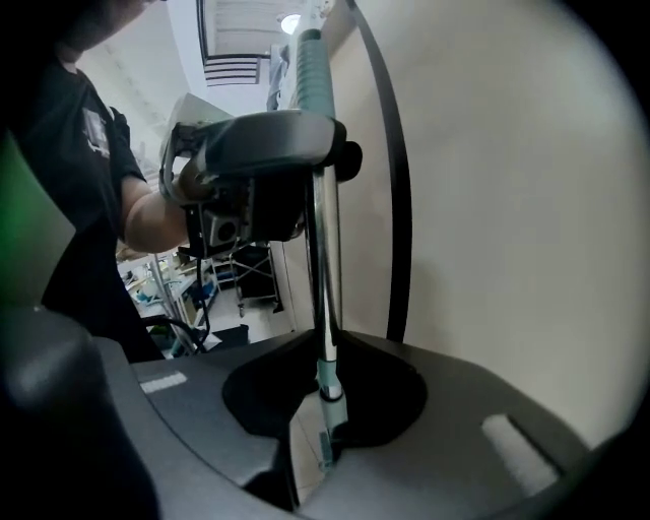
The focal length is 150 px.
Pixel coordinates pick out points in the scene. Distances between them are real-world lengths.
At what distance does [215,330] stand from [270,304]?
0.768 meters

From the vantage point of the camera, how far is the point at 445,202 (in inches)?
3.79

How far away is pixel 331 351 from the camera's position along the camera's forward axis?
9.8cm

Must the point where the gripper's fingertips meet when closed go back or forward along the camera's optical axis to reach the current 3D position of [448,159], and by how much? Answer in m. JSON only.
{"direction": "back", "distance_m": 0.023}

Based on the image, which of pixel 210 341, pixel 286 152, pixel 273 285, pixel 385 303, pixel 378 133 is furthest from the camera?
pixel 273 285

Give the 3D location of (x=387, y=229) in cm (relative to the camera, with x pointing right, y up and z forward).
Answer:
(6.8, 3.3, 16.8)

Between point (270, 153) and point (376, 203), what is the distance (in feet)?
0.465

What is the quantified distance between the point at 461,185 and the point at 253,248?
1933 millimetres

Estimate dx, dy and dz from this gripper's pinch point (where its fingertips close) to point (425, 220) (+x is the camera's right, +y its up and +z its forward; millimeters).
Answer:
(90, 84, 10)

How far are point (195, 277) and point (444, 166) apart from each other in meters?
2.455

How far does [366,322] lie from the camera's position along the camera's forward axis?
0.245 meters

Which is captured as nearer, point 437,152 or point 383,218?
point 437,152

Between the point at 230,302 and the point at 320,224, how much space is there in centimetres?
255.9

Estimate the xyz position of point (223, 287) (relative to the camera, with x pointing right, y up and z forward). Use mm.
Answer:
(-1908, -559, 2480)

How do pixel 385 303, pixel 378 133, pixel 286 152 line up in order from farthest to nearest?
pixel 385 303
pixel 378 133
pixel 286 152

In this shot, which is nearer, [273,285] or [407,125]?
[407,125]

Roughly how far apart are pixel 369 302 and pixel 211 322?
221.4 centimetres

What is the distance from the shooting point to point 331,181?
0.301 feet

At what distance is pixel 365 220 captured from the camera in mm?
204

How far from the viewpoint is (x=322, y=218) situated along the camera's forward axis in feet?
0.298

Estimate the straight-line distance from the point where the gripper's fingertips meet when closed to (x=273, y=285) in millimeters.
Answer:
1896

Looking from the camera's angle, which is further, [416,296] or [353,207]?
[353,207]

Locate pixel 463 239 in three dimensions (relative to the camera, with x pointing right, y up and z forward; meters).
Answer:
(0.098, 0.013, 0.090)

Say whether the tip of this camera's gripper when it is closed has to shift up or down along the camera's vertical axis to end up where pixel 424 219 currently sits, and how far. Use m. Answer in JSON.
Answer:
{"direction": "up", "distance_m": 0.085}

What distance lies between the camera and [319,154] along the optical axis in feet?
0.215

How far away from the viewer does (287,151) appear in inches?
2.56

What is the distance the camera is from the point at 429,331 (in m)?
0.129
